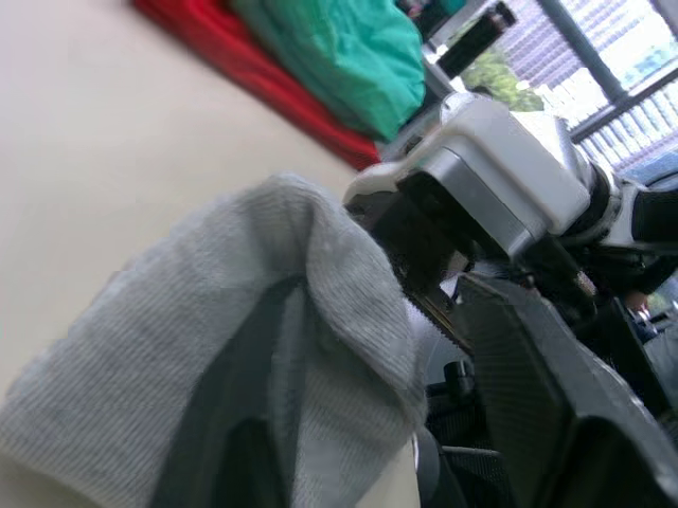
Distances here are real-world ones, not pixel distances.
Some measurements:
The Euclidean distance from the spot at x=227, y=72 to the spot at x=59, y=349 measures 23.1 cm.
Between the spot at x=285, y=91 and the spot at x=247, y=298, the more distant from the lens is the spot at x=285, y=91.
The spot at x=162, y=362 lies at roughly 7.9 cm from the camera.
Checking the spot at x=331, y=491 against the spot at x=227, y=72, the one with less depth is the spot at x=331, y=491.
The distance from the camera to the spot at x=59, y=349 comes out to 8.1 cm.
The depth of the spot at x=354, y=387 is 9.9 cm.
